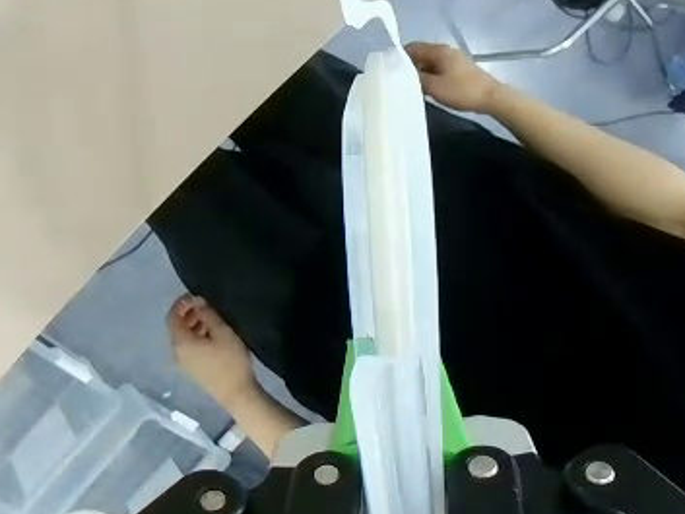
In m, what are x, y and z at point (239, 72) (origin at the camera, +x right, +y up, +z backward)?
(-0.086, 0.151, -0.565)

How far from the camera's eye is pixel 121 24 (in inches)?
19.13

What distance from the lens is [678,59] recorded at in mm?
2573

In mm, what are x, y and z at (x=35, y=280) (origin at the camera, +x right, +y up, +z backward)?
(-249, -21, -539)

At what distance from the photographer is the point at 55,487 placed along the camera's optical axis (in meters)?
1.64

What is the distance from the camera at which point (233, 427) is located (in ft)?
6.75

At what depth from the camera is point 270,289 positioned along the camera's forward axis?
719 mm

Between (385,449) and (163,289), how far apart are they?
169.7 cm

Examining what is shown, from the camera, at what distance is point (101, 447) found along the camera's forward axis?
165.7cm

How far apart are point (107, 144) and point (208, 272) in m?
0.27

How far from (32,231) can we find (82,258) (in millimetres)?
52

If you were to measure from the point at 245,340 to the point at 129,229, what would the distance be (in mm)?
235

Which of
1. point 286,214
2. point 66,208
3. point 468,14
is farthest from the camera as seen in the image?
point 468,14

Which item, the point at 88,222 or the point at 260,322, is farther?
the point at 260,322

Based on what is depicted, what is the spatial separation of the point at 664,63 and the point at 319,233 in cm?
240.4

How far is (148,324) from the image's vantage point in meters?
1.76

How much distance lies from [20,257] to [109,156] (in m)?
0.11

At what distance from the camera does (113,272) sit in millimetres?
1632

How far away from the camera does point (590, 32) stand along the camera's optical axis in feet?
7.21

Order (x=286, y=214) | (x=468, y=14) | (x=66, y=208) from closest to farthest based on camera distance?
1. (x=66, y=208)
2. (x=286, y=214)
3. (x=468, y=14)

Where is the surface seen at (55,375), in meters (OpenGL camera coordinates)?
(-0.692, -0.288, -1.594)

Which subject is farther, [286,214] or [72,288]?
[286,214]
